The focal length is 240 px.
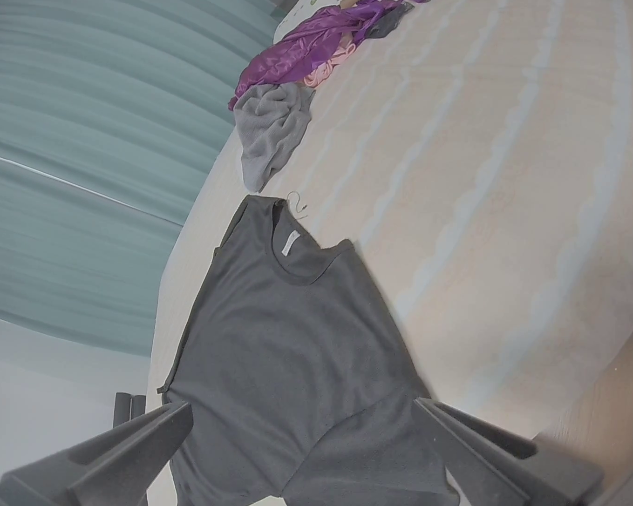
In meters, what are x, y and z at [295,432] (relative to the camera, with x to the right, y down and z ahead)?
(-0.017, 0.165, 0.185)

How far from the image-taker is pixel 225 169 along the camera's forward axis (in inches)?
34.19

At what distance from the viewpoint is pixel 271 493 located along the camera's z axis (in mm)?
166

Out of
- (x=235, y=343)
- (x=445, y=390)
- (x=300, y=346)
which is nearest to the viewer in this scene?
(x=445, y=390)

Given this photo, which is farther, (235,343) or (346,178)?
(235,343)

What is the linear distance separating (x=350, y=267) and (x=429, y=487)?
173 millimetres

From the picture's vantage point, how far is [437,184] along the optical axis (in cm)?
18.5

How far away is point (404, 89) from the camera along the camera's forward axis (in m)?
0.26

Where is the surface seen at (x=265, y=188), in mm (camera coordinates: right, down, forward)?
(-97, -126, 456)

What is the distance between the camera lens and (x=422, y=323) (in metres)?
0.16

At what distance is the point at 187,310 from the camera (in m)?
0.60

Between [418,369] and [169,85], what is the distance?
1.82 meters

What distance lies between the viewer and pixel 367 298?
190 mm

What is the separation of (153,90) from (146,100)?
8.0 centimetres

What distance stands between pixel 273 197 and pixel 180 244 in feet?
3.13

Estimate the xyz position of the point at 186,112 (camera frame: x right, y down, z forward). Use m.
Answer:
(-0.810, -0.934, 1.331)

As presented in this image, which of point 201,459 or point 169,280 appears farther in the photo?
point 169,280

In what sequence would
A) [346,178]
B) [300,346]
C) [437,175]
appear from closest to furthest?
[437,175]
[300,346]
[346,178]

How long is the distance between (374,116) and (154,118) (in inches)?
63.60

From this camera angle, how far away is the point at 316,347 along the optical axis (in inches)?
8.34

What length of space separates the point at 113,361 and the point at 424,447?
294.8 cm

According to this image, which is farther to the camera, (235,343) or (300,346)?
(235,343)

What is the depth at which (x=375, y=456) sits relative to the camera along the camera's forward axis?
124 millimetres
